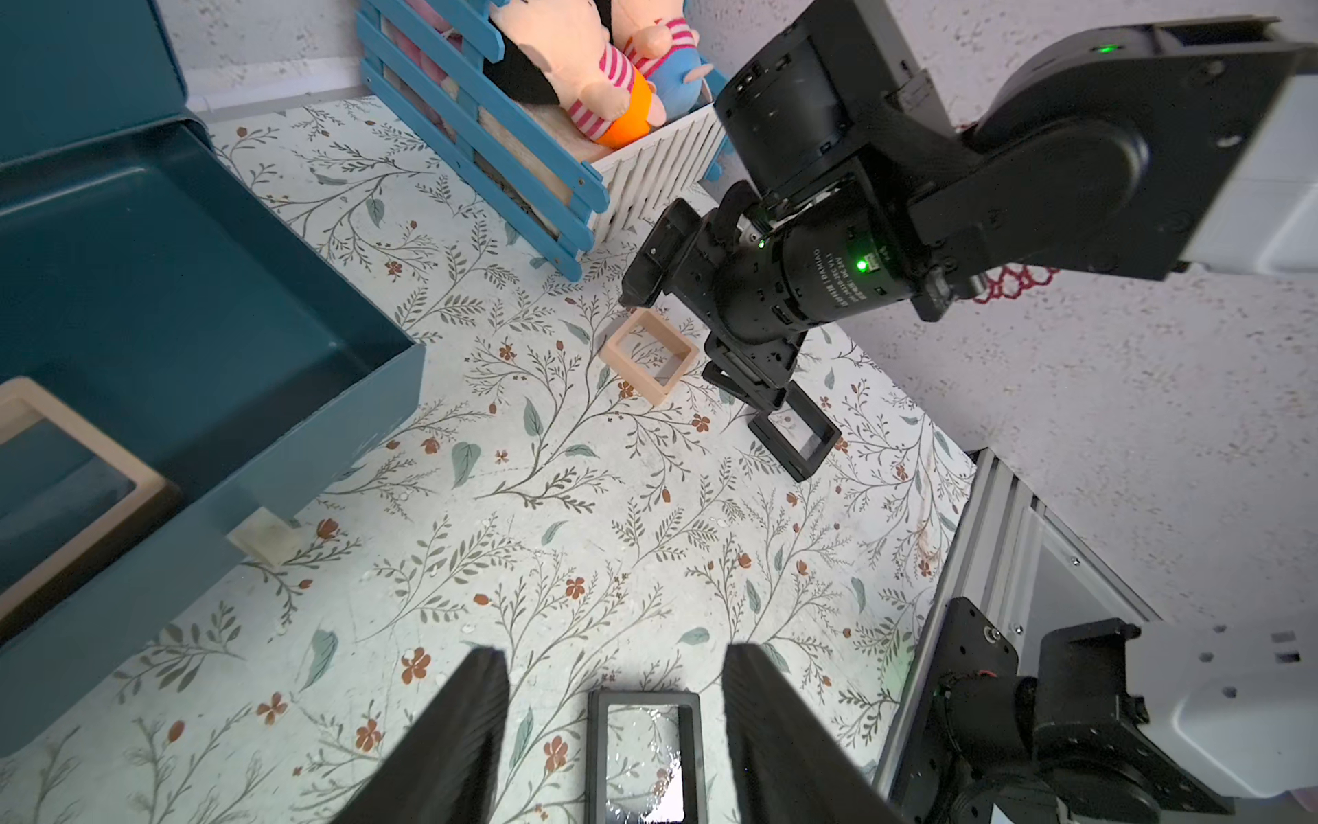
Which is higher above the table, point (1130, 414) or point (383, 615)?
point (1130, 414)
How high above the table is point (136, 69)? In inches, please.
~6.4 in
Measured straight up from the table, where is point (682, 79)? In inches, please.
~4.4 in
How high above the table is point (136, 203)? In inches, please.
~3.0 in
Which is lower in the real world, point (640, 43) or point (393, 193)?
point (393, 193)
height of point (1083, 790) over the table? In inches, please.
~4.4 in
